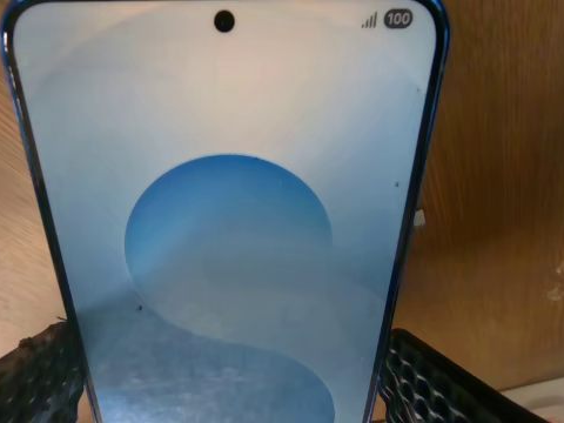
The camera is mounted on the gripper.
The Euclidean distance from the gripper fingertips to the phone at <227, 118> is 5.7 cm.
